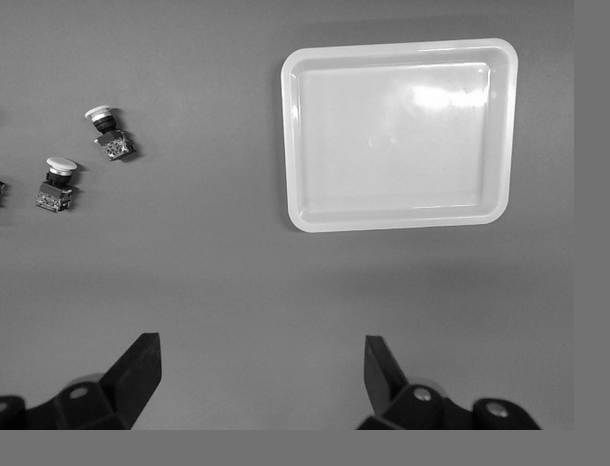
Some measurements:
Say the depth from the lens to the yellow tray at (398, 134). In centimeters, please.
53.0 cm
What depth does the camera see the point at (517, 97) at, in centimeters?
51.7 cm
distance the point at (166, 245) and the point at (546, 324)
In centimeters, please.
65.5 cm
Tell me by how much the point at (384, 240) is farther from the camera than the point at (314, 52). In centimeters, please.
8.0 cm
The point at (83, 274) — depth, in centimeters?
58.1 cm
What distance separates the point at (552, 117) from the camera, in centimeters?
52.2 cm
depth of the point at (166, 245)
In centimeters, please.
56.9 cm
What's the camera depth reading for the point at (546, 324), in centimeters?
58.8 cm
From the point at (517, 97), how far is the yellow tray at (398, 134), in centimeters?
18.5 cm
